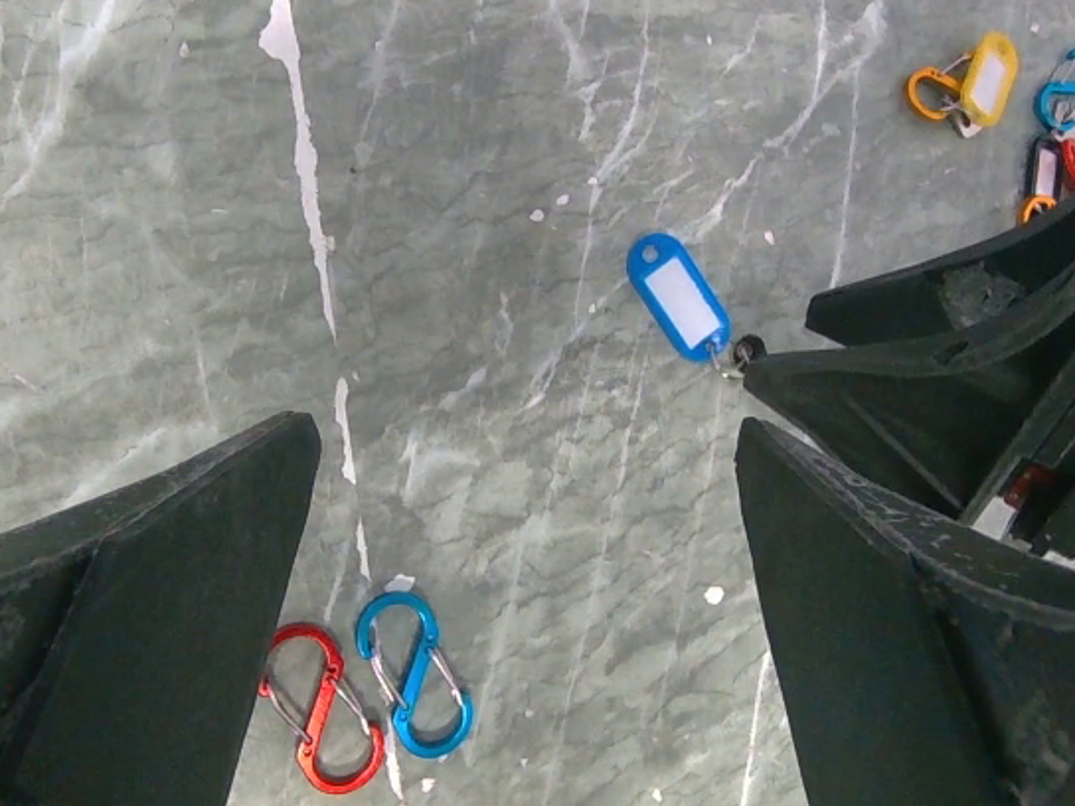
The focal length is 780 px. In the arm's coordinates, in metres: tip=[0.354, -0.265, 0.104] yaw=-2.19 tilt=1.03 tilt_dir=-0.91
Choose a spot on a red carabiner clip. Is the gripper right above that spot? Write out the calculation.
Red carabiner clip: pixel (309, 731)
Where the gripper would land: (432, 428)
Offset right in the picture ≈ -0.035 m
Offset up in the picture ≈ -0.082 m
Picture right, in the arm's axes = (cos(yaw), sin(yaw)) = (cos(-2.19), sin(-2.19)) = (-0.580, -0.814)
Picture up, in the arm's axes = (-sin(yaw), cos(yaw)) = (0.814, -0.580)
Move = offset right * picture right + offset up * picture up = -0.035 * (-0.580, -0.814) + (-0.082) * (0.814, -0.580) = (-0.046, 0.076) m
New position = tip + move = (0.354, -0.265) + (-0.046, 0.076) = (0.308, -0.189) m
Length of the move = sqrt((-0.046)^2 + 0.076^2) = 0.089 m
Lined up (within 0.02 m)? 0.089 >= 0.02, so no
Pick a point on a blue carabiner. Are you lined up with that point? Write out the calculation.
Blue carabiner: pixel (427, 652)
Where the gripper would land: (432, 428)
Offset right in the picture ≈ -0.002 m
Offset up in the picture ≈ -0.064 m
Picture right, in the arm's axes = (cos(yaw), sin(yaw)) = (cos(-2.19), sin(-2.19)) = (-0.580, -0.814)
Picture up, in the arm's axes = (-sin(yaw), cos(yaw)) = (0.814, -0.580)
Move = offset right * picture right + offset up * picture up = -0.002 * (-0.580, -0.814) + (-0.064) * (0.814, -0.580) = (-0.051, 0.039) m
New position = tip + move = (0.354, -0.265) + (-0.051, 0.039) = (0.303, -0.226) m
Length of the move = sqrt((-0.051)^2 + 0.039^2) = 0.064 m
Lined up (within 0.02 m)? 0.064 >= 0.02, so no
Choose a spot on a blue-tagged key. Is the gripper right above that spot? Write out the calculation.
Blue-tagged key: pixel (664, 275)
Where the gripper would land: (432, 428)
Offset right in the picture ≈ 0.077 m
Offset up in the picture ≈ 0.052 m
Picture right, in the arm's axes = (cos(yaw), sin(yaw)) = (cos(-2.19), sin(-2.19)) = (-0.580, -0.814)
Picture up, in the arm's axes = (-sin(yaw), cos(yaw)) = (0.814, -0.580)
Move = offset right * picture right + offset up * picture up = 0.077 * (-0.580, -0.814) + 0.052 * (0.814, -0.580) = (-0.002, -0.093) m
New position = tip + move = (0.354, -0.265) + (-0.002, -0.093) = (0.352, -0.358) m
Length of the move = sqrt((-0.002)^2 + (-0.093)^2) = 0.093 m
Lined up (within 0.02 m)? 0.093 >= 0.02, so no
